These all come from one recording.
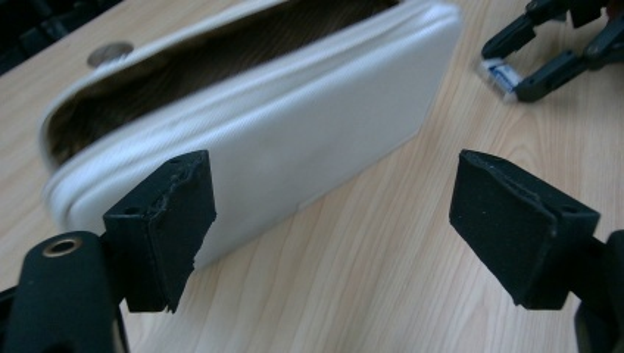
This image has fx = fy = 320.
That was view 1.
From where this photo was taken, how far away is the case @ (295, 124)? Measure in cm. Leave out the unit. 14.9
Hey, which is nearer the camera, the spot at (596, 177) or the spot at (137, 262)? spot at (137, 262)
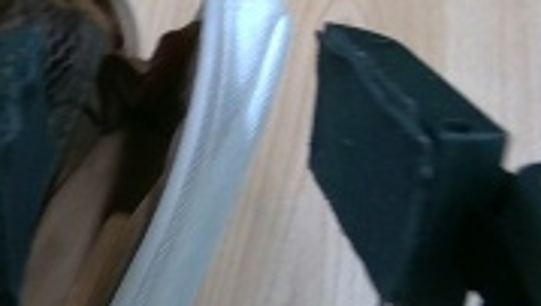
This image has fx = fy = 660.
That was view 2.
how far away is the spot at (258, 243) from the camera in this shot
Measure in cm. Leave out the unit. 20.6
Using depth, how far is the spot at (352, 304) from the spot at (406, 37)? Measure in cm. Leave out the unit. 10.0
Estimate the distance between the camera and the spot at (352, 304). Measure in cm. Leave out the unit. 20.1
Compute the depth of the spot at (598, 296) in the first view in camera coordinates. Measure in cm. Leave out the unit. 6.3
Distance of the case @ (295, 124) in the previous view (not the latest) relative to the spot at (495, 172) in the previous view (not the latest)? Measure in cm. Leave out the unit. 8.9
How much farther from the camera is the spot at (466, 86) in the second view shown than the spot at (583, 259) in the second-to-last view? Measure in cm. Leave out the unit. 17.2
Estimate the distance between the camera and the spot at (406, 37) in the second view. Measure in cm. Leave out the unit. 24.7
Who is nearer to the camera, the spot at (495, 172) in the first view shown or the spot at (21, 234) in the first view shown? spot at (495, 172) in the first view shown
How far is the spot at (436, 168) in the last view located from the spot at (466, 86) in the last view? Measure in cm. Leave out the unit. 16.6
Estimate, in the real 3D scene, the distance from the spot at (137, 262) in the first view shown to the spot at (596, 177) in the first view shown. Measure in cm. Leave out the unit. 26.1
